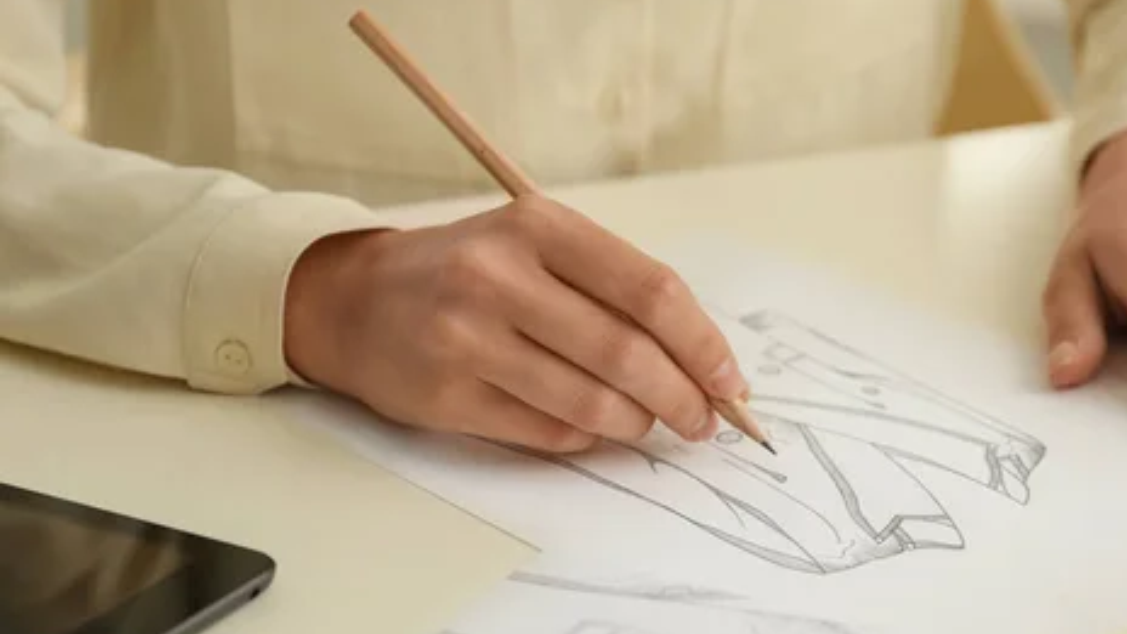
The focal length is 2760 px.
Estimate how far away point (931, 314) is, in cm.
85.1
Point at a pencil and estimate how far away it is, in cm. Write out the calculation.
Position in the image: (501, 171)
Edges: (355, 15), (778, 453)
Size in pixels = √((778 - 355)² + (453 - 15)²) = 609 px
Real size ≈ 17.6 cm
Distance from the camera = focal length · real size / size in pixels = 2760 · 17.6 / 609 = 79.8 cm
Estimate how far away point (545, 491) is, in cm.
73.2
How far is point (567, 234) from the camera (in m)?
0.755
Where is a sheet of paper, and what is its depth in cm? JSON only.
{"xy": [895, 477], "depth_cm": 74.3}
